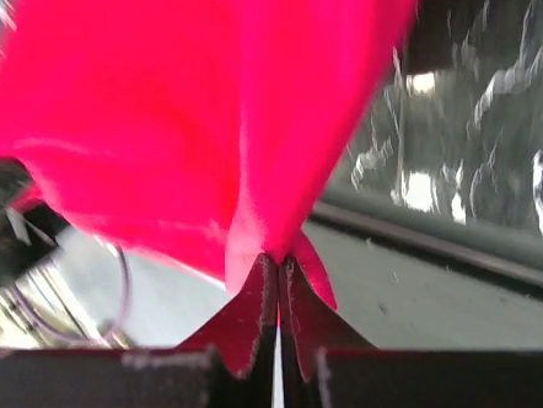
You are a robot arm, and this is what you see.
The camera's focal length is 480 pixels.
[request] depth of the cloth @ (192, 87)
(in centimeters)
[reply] 23.2 centimeters
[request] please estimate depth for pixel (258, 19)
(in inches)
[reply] 7.9 inches
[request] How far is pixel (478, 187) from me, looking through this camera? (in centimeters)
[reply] 23.6 centimeters
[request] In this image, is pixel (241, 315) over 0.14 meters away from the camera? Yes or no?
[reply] No
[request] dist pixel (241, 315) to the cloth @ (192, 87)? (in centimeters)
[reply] 16.0 centimeters
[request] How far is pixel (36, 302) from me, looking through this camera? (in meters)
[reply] 1.092 meters
